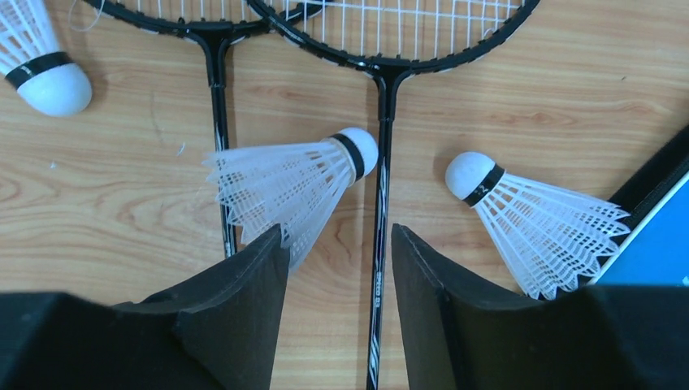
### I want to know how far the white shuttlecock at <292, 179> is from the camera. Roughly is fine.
about 16 cm

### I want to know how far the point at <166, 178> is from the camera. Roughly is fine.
about 18 cm

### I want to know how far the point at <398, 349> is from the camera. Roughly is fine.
about 21 cm

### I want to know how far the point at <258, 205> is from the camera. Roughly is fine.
about 17 cm

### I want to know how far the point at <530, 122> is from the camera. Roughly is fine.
about 20 cm

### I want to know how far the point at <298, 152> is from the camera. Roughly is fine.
about 16 cm

